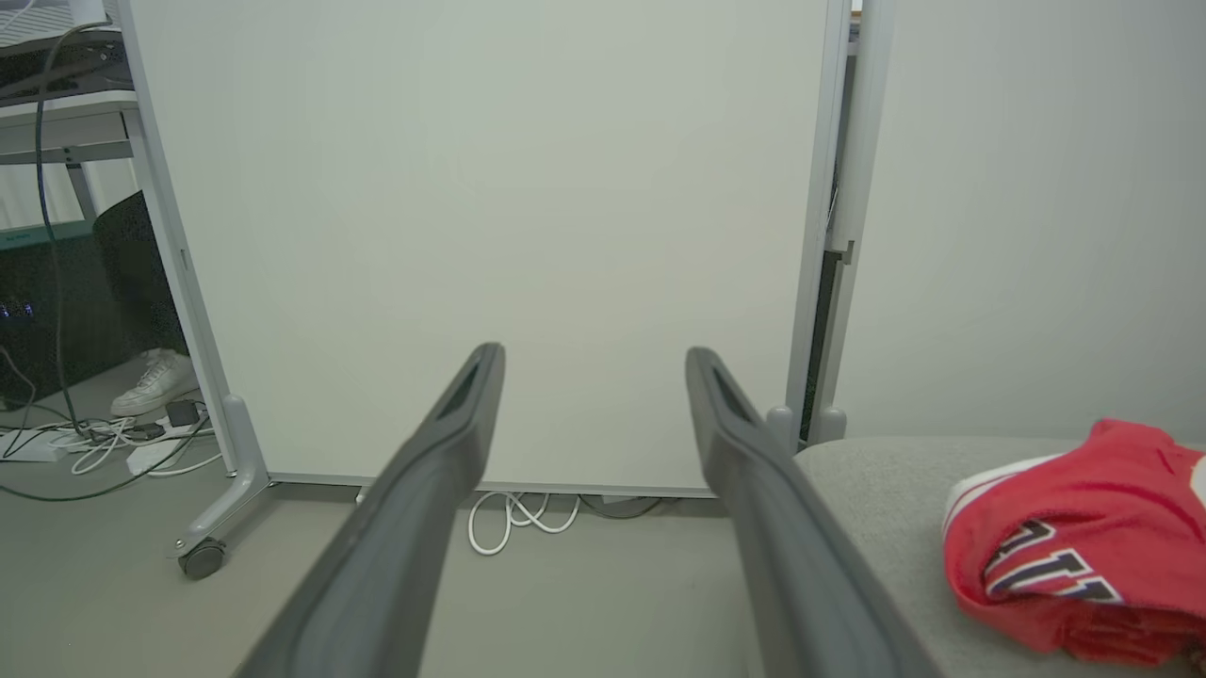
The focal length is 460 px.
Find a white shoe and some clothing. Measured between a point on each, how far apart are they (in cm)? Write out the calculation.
White shoe: at (170, 378), depth ~ 134.9 cm
Clothing: at (123, 232), depth ~ 116.3 cm
Gap in the image plane ~ 40.3 cm
Depth gap = 134.9 - 116.3 = 18.6 cm
Total distance = sqrt(gap in the image plane**2 + depth gap**2) = sqrt(40.3**2 + 18.6**2) = 44.4 cm
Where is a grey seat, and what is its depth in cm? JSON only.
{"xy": [881, 478], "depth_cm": 38.9}
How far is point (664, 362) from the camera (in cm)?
72.1
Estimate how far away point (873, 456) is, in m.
0.425
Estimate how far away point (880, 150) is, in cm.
58.8
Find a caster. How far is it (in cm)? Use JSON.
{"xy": [203, 558], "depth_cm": 72.8}
